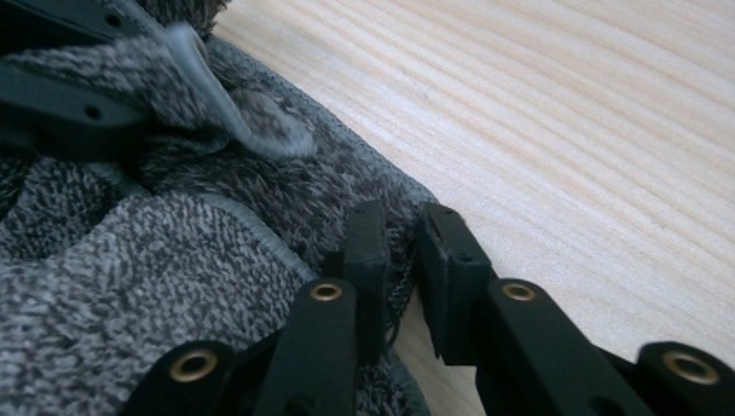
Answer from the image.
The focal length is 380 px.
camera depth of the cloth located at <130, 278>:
6.7 cm
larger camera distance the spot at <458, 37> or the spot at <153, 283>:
the spot at <458, 37>
